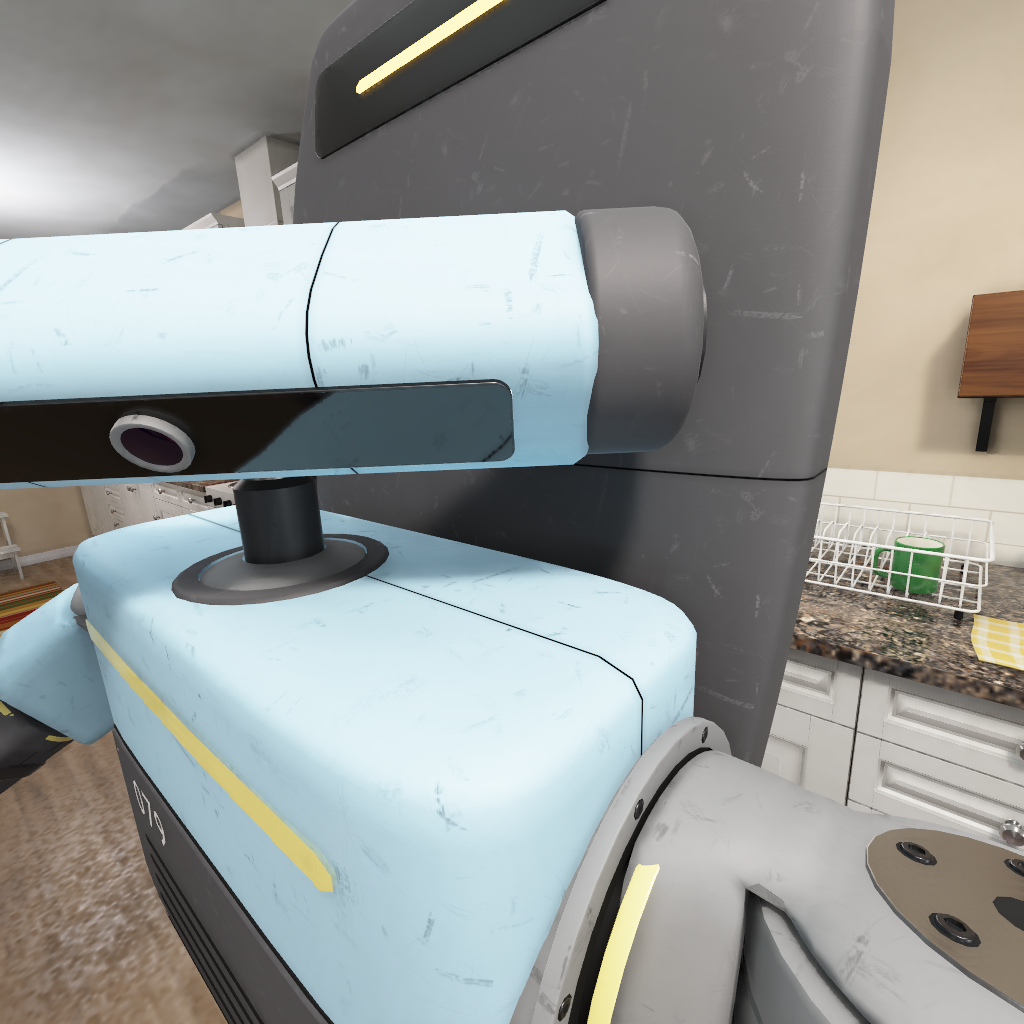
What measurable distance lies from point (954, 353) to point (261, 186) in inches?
105.77

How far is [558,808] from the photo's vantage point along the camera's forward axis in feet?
0.445

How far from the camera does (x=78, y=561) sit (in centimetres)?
31.7

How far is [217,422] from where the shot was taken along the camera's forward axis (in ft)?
0.568

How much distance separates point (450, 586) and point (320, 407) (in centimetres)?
9.9

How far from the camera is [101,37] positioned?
64.30 inches

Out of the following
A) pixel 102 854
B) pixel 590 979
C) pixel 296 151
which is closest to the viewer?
pixel 590 979

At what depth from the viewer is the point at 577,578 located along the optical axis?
238mm

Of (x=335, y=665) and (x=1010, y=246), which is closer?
(x=335, y=665)

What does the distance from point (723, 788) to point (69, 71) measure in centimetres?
273.8

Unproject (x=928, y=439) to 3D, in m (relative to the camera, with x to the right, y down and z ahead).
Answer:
(0.989, -0.172, 1.272)

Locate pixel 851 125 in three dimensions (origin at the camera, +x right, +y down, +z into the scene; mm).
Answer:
(127, -145, 200)

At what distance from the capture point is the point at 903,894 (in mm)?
129

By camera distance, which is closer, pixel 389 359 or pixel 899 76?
pixel 389 359

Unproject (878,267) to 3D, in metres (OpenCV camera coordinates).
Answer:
(0.865, -0.577, 1.264)

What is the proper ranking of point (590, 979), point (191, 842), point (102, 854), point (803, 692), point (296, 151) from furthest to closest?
point (296, 151)
point (102, 854)
point (803, 692)
point (191, 842)
point (590, 979)

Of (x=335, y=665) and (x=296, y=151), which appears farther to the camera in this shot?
(x=296, y=151)

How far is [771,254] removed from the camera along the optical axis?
0.218 m

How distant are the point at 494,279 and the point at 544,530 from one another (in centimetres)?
16.5

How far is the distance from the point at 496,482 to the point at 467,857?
22.3 cm

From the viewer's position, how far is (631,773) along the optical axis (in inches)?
6.31

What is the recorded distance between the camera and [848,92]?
0.199 metres

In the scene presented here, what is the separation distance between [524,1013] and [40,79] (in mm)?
2842
